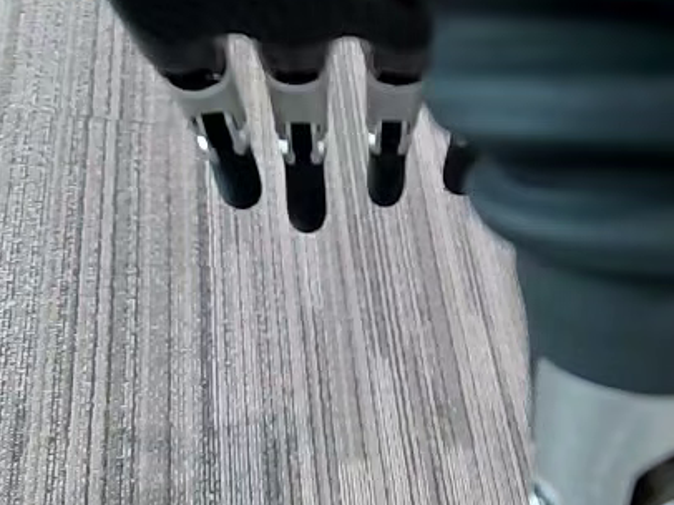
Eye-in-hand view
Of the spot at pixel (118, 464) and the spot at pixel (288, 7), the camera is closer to the spot at pixel (288, 7).
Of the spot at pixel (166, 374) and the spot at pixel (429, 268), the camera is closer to the spot at pixel (166, 374).
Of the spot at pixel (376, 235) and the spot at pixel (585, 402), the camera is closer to the spot at pixel (585, 402).
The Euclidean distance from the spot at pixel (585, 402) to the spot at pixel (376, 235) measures 47 cm.
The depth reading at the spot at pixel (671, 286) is 5 cm.
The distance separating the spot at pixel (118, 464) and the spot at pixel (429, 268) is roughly 34 cm.
